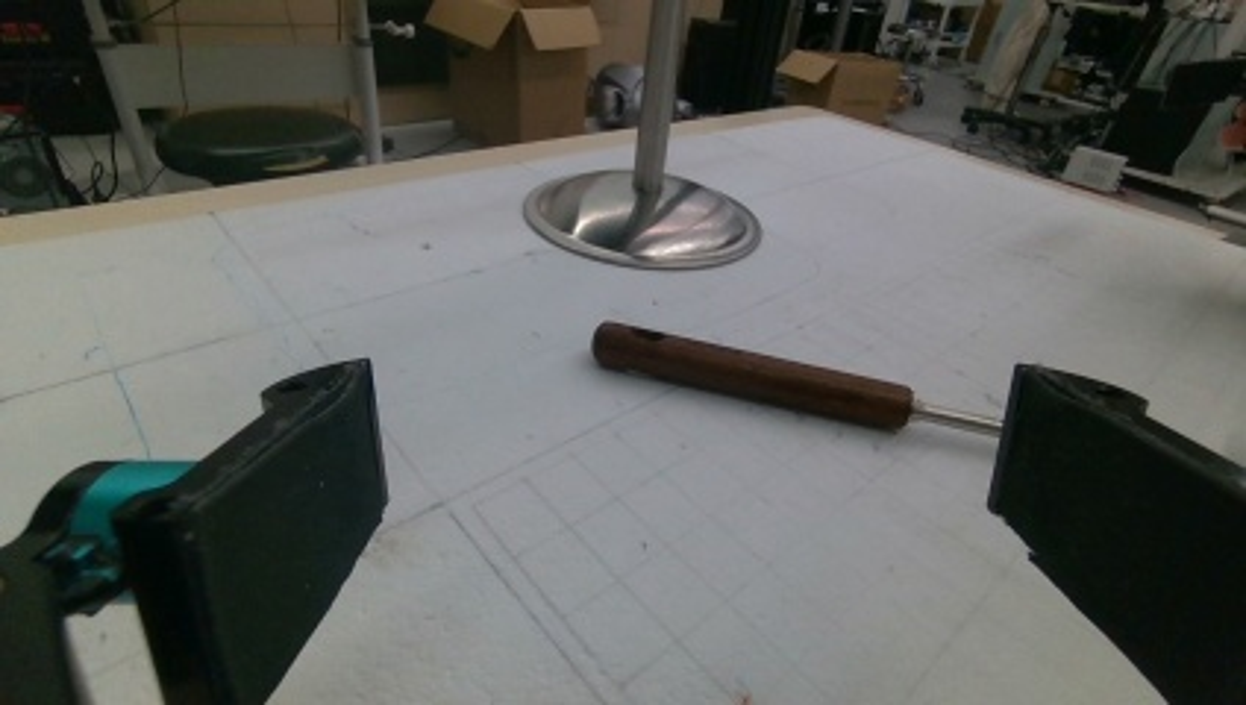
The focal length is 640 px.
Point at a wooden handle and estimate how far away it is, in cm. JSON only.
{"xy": [803, 389], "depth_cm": 24.9}
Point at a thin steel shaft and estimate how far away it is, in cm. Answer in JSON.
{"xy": [656, 95], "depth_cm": 36.0}
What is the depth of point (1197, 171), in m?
3.04
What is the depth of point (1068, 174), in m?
2.96
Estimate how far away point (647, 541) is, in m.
0.19
